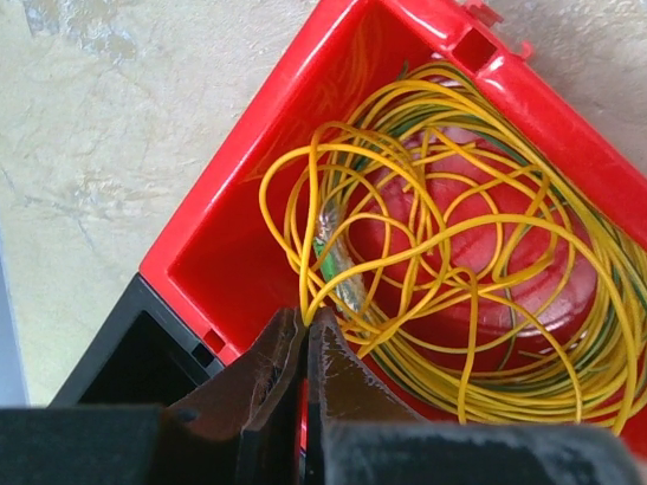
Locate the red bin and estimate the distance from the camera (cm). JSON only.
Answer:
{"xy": [583, 168], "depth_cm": 10.3}

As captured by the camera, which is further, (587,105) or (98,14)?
(98,14)

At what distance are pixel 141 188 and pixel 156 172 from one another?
0.015m

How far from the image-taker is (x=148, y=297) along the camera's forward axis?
0.552ft

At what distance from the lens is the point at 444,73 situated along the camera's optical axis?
6.11 inches

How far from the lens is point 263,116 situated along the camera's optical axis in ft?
0.428

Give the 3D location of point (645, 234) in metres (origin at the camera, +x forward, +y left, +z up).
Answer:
(0.102, -0.066, 0.002)

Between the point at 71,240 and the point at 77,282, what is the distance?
0.027m

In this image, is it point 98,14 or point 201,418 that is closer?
point 201,418

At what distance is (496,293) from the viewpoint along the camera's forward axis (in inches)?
7.44

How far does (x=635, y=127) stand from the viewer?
16.2cm

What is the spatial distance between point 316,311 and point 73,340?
0.822 feet

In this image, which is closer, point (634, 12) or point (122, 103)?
point (634, 12)

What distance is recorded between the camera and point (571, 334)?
184mm

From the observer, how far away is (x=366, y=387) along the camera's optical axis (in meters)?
0.086

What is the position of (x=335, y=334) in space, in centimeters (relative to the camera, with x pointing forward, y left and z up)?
(11.8, -0.3, -2.1)

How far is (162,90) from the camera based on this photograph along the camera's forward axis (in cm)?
23.6

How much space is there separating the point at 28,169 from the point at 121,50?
0.104 m
